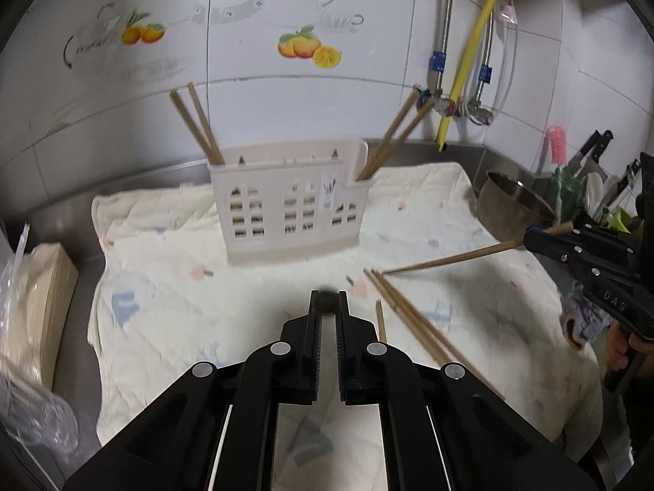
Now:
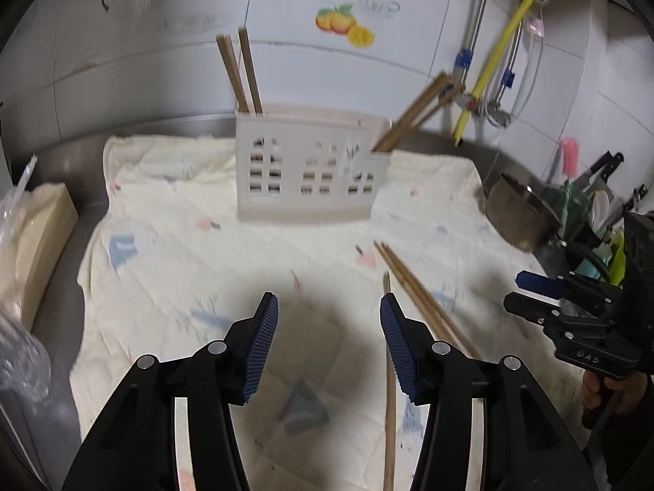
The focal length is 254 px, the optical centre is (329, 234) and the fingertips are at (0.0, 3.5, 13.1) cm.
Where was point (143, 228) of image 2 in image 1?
[140, 282]
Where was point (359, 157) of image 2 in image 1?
[338, 189]
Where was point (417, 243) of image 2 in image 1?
[408, 262]
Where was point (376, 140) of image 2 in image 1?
[354, 169]
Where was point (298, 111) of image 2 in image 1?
[272, 149]
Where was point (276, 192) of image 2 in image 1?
[261, 235]
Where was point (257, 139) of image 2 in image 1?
[233, 189]
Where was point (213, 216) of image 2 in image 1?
[205, 263]
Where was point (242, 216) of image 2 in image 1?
[232, 260]
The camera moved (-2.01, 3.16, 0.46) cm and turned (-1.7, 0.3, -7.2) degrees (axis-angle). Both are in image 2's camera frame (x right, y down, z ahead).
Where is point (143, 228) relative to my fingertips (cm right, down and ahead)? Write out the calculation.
Same point in image 1: (140, 282)
Lens distortion: too large to triangulate
Estimated depth ≈ 25.7 cm
Right of the camera ≈ -23.5 cm
Down from the camera ≈ -0.9 cm
From the fingertips = (right, down, depth) − fingertips = (-23.5, -0.9, 25.7) − (0.0, 3.5, 13.1) = (-23.5, -4.4, 12.6) cm
Would the fingertips close on that exact spot? no
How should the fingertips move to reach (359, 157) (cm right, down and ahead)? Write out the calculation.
Same point in image 1: (338, 189)
Lens distortion: too large to triangulate
Estimated depth ≈ 28.7 cm
Right of the camera ≈ 3.6 cm
Down from the camera ≈ -9.2 cm
From the fingertips = (right, down, depth) − fingertips = (3.6, -9.2, 28.7) − (0.0, 3.5, 13.1) = (3.6, -12.7, 15.6) cm
Would the fingertips close on that exact spot? no
